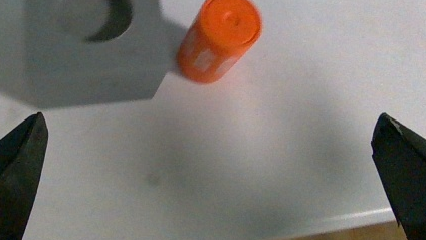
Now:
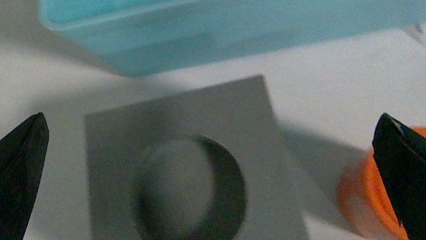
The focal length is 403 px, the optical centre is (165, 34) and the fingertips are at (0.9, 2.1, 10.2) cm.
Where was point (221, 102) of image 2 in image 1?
out of view
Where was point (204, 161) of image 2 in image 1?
out of view
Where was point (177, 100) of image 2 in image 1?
out of view
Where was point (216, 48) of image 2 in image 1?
out of view
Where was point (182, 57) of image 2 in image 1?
out of view
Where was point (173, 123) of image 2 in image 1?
out of view
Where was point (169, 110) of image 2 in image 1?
out of view
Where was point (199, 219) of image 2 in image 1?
[98, 28]
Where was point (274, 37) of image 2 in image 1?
out of view
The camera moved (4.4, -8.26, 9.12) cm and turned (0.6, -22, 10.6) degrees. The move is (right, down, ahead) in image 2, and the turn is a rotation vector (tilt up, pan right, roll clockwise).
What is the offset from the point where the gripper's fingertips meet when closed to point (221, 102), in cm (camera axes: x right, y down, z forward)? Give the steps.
Match in image 1: out of view, so can't triangulate
Estimated depth ~ 18.1 cm
Right of the camera = (x - centre x) * depth / focal length = (221 - 165) * 18.1 / 403 = 2.5 cm
Down from the camera = (y - centre y) * depth / focal length = (102 - 34) * 18.1 / 403 = 3.1 cm
From the fingertips = (right, down, depth) - fingertips = (2.5, 3.1, 18.1) - (0.9, 2.1, 10.2) = (1.6, 1.0, 7.9) cm
Would closing now pinch that exact spot? no
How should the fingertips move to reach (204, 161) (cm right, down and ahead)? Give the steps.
Match in image 1: out of view, so can't triangulate
Estimated depth ~ 18.2 cm
Right of the camera = (x - centre x) * depth / focal length = (204 - 165) * 18.2 / 403 = 1.8 cm
Down from the camera = (y - centre y) * depth / focal length = (161 - 34) * 18.2 / 403 = 5.7 cm
From the fingertips = (right, down, depth) - fingertips = (1.8, 5.7, 18.2) - (0.9, 2.1, 10.2) = (0.9, 3.6, 8.0) cm
Would closing now pinch that exact spot? no
